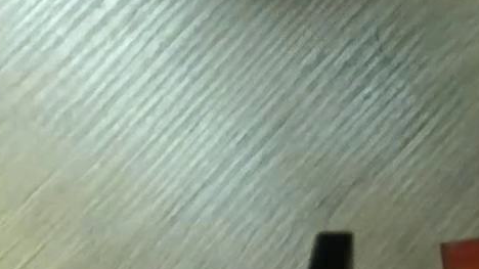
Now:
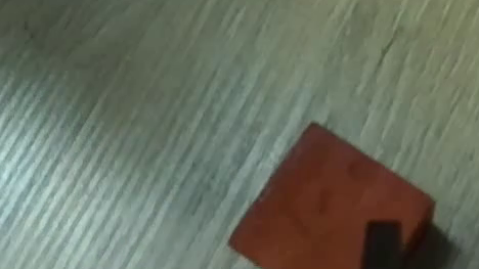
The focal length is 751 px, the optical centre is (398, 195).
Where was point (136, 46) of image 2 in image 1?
[470, 84]
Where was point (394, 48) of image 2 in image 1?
out of view
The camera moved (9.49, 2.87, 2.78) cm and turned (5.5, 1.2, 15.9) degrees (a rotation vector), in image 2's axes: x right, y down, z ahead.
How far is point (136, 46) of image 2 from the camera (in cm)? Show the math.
Match in image 1: (470, 84)
Lens distortion: small
With the camera's turn undone = (470, 84) rotated by (-5.5, -1.2, -15.9) degrees = (431, 143)
Disparity in x = 431 - 136 = 295 px
Pixels from centre = 431 - 398 = 33 px
Depth = (focal length · move right - pixels from centre · move ahead) / disparity = (751 · 9.49 - 33 · 2.78) / 295 = (7126.99 - 91.74) / 295 = 7035.25 / 295 = 23.8 cm
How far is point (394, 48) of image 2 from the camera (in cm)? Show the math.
Match in image 1: out of view, so can't triangulate
Depth by eye ≈ 23.9 cm
